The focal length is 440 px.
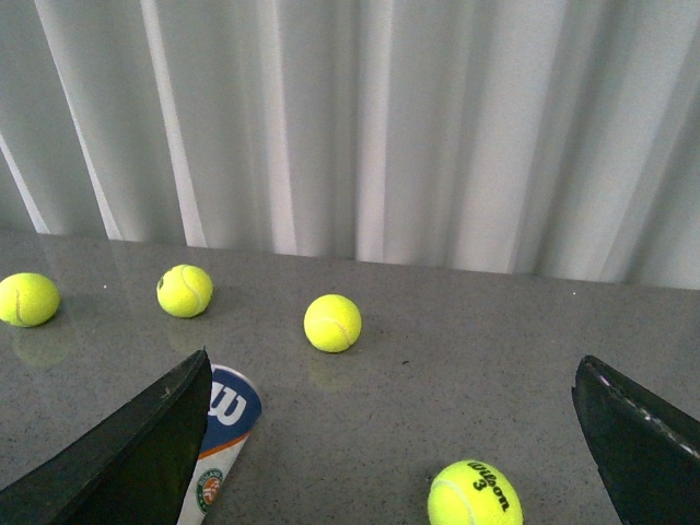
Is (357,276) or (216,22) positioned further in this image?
(357,276)

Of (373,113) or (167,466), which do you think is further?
(373,113)

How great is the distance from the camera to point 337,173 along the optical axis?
0.648 meters

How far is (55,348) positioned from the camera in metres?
0.514

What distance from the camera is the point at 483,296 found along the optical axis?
627mm

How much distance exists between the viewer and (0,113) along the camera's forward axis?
642 millimetres

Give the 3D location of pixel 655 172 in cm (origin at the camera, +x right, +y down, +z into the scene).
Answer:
(41.5, -13.0, 58.7)

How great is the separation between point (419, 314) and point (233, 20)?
17.84 inches

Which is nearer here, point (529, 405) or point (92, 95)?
point (529, 405)

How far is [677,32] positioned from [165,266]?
74.1cm

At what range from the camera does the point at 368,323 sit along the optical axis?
569mm

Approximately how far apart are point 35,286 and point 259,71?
39.5 centimetres

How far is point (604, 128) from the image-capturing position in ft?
1.879

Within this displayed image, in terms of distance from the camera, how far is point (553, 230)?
66.5 centimetres

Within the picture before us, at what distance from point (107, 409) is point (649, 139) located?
714 mm

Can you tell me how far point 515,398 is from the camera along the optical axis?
45.9 centimetres

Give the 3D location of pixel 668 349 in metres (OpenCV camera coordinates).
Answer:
(0.395, 0.101, 0.535)
